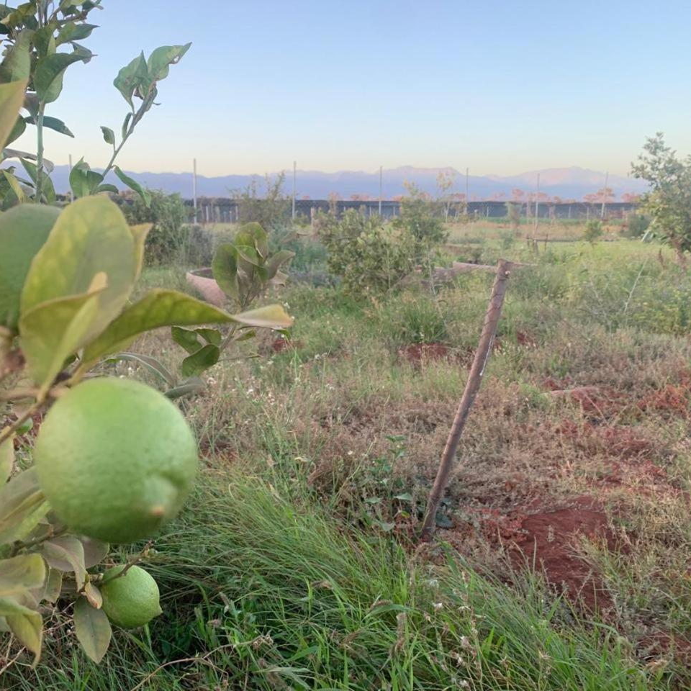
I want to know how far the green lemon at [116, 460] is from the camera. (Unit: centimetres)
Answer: 31.6
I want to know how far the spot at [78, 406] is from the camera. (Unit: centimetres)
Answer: 31.5
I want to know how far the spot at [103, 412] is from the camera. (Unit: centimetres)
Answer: 31.5
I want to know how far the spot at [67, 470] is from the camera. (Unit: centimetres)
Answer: 31.7
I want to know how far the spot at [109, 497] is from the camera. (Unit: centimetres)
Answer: 31.8
